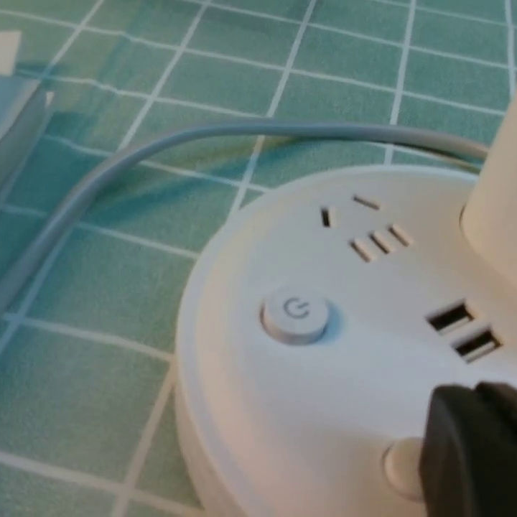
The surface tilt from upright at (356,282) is 89 degrees.
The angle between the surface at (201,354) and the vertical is 69 degrees.
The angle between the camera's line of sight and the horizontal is 47 degrees.
